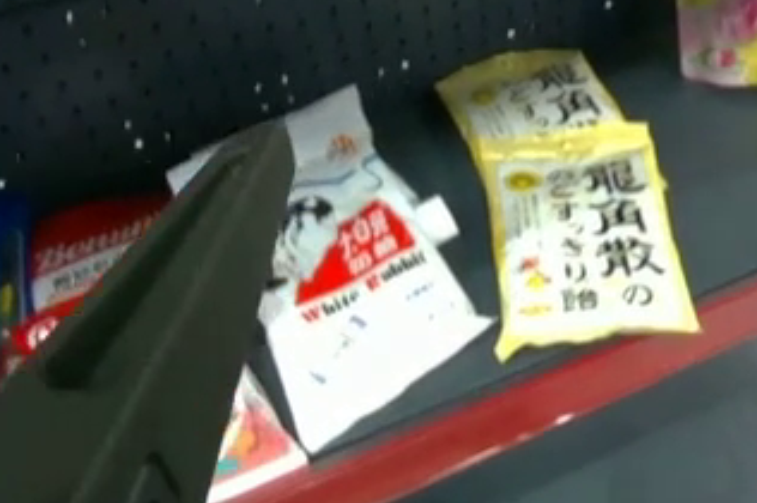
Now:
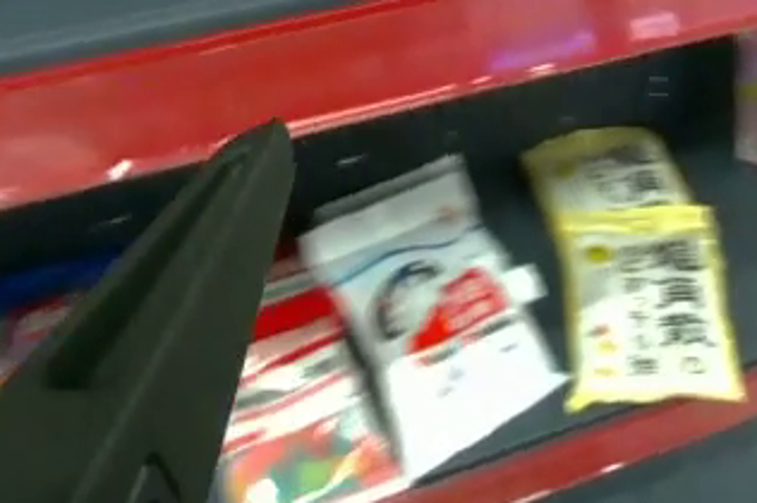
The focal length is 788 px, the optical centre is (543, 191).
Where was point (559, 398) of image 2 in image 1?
[485, 345]
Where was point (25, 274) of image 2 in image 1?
out of view
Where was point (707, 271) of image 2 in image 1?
[650, 191]
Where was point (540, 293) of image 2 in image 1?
[455, 229]
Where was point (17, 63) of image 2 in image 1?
out of view
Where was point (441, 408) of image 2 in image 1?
[340, 366]
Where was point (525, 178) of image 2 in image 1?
[442, 110]
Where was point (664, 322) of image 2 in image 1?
[604, 249]
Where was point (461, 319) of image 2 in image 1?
[361, 261]
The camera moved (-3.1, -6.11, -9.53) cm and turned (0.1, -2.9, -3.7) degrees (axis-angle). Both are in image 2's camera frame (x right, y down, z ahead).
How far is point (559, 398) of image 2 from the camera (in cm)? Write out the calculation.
In image 1: (485, 345)
Lens distortion: small
With the camera's turn undone = (485, 345) rotated by (-0.1, 2.9, 3.7) degrees = (515, 343)
Disparity in y = 343 − 398 = -55 px
Pixels from centre = 343 − 191 = 152 px
Depth = (focal length × move down − pixels from centre × move ahead) / disparity = (788 × (-6.11) − 152 × (-9.53)) / (-55) = (-4814.68 − (-1448.56)) / (-55) = -3366.12 / (-55) = 61.2 cm
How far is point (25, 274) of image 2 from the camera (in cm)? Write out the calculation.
In image 1: out of view, so can't triangulate
Estimated depth ≈ 65.4 cm
